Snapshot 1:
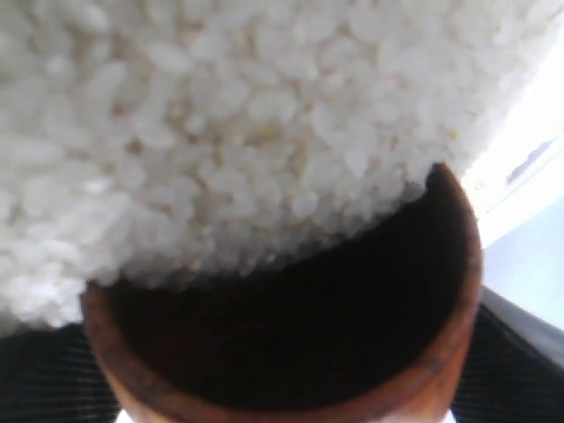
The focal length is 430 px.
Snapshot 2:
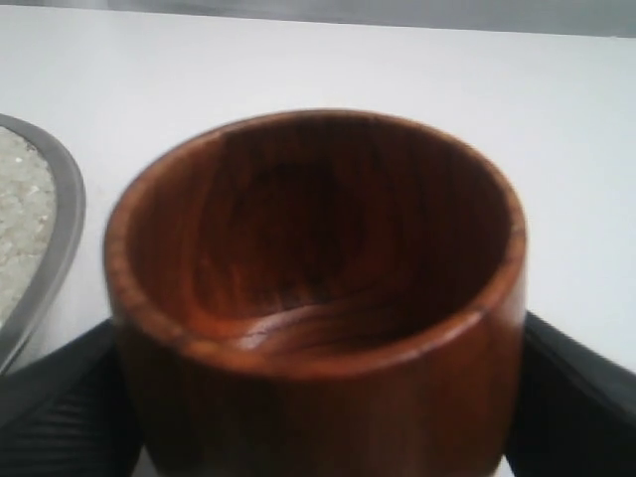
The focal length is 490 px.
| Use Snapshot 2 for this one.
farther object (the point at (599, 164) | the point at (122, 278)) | the point at (599, 164) |
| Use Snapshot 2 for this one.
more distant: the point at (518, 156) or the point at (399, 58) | the point at (399, 58) |
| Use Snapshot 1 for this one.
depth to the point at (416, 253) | 10.0 centimeters |
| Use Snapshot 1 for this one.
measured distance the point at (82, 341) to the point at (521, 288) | 57.0 centimeters |
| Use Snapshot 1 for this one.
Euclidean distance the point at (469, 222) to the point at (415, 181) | 1.6 centimeters |
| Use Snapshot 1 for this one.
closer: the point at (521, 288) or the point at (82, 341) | the point at (82, 341) |
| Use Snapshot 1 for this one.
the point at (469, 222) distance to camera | 8.4 centimeters |
